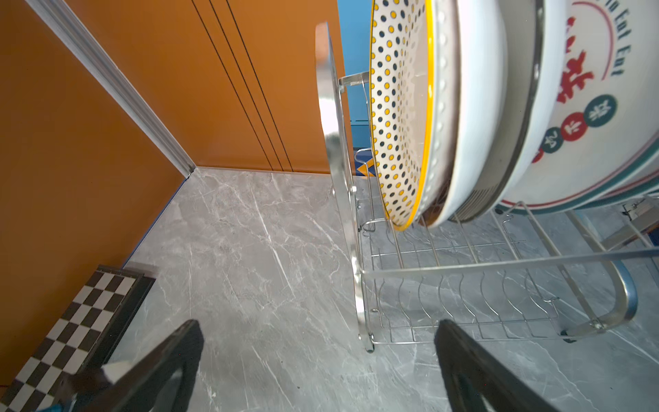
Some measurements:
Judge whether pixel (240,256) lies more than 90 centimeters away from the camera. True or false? False
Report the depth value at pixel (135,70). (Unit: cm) 59.4 centimeters
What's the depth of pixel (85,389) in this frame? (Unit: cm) 18.3 centimeters
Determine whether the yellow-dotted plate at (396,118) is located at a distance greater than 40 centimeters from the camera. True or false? False
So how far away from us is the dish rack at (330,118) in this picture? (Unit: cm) 15.9 centimeters
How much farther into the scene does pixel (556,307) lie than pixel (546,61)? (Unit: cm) 29.3 centimeters
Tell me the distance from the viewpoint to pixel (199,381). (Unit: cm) 43.1 centimeters
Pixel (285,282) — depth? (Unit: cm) 51.0 centimeters
